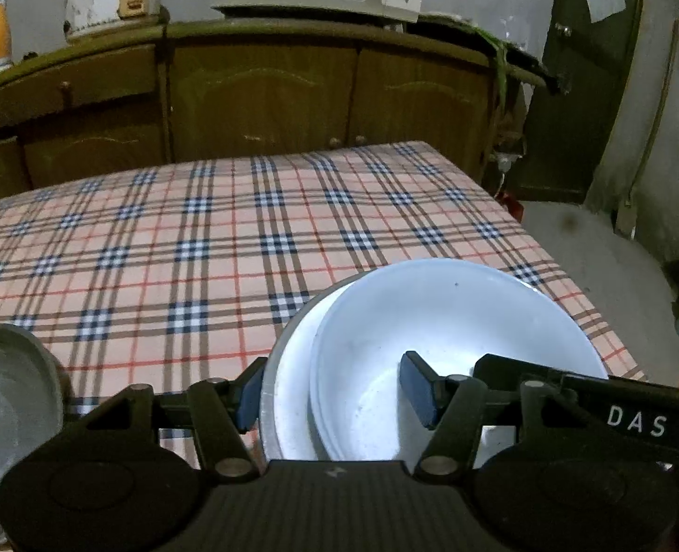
Which one is deeper in the image, point (102, 315) or point (335, 167)?
Point (335, 167)
Tell me the distance from the viewpoint to point (532, 137).
Approx. 142.4 cm
Give the depth of point (567, 189) relative to the camera.
Approx. 173.7 cm
